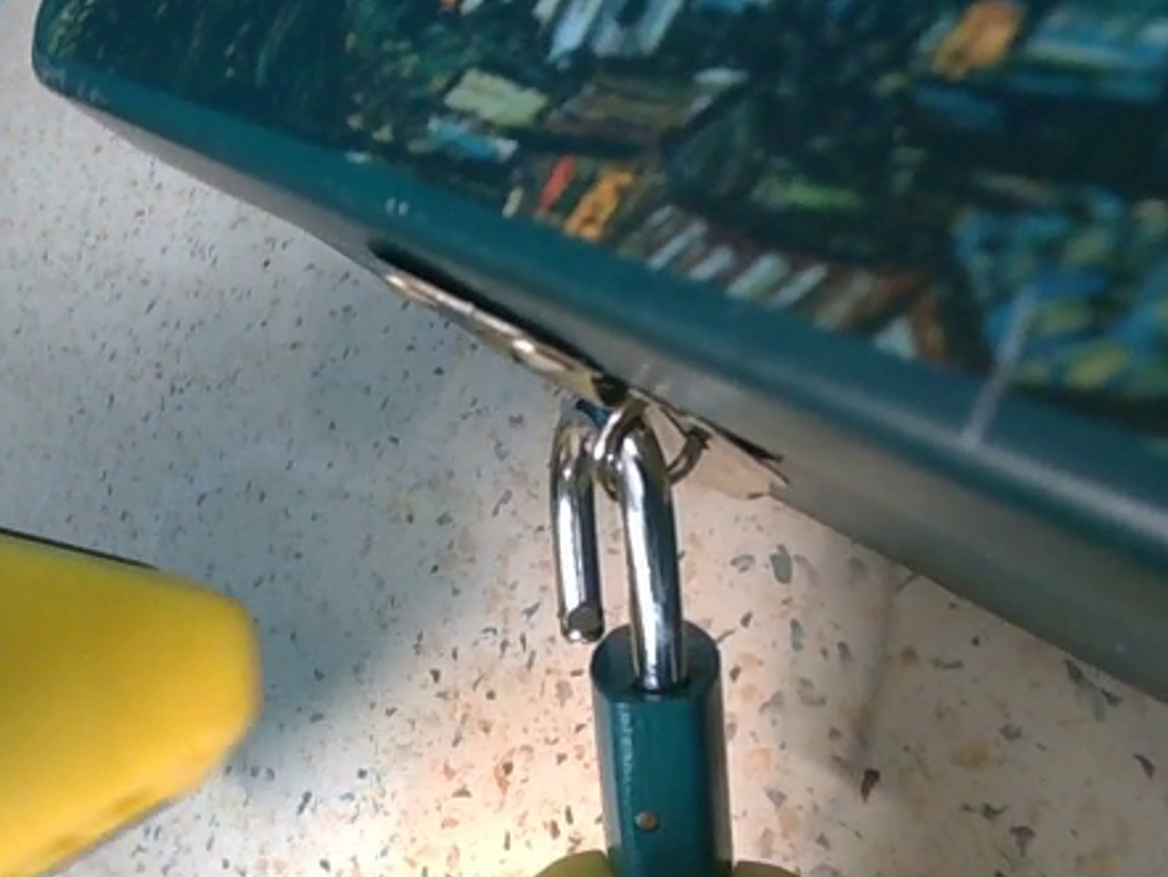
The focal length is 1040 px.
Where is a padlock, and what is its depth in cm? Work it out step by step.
Position in the image: (656, 680)
Opposite edges: (597, 705), (721, 679)
Size in the image = √((721 - 597)² + (705 - 679)²) = 127 px
Real size ≈ 1.0 cm
Depth = focal length × real size / size in the image = 1040 × 1.0 / 127 = 8.2 cm
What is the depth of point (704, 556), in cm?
13.9
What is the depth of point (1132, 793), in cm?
10.0
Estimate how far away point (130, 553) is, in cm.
23.9
